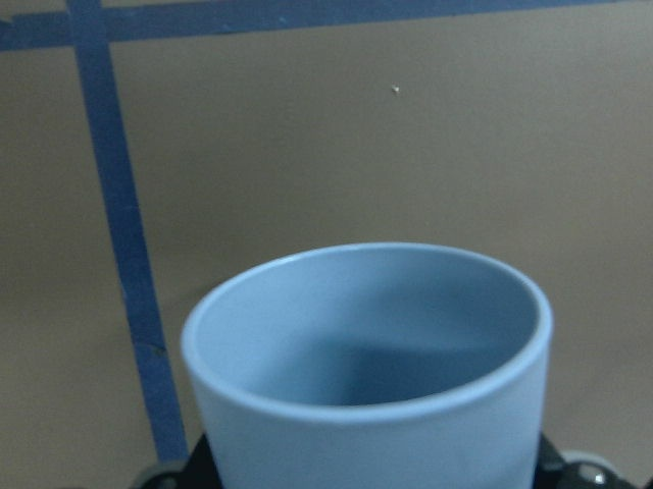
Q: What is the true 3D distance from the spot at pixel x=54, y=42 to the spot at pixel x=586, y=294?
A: roughly 8.0 inches
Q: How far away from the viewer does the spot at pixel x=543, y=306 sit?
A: Estimated at 6.9 inches.
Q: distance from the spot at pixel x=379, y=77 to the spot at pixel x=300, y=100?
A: Roughly 1.1 inches in a straight line.
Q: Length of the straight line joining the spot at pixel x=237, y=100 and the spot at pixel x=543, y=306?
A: Around 5.2 inches.
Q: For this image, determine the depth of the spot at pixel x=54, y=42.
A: About 5.5 inches from the camera.
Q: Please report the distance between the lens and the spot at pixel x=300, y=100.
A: I'd estimate 6.1 inches.
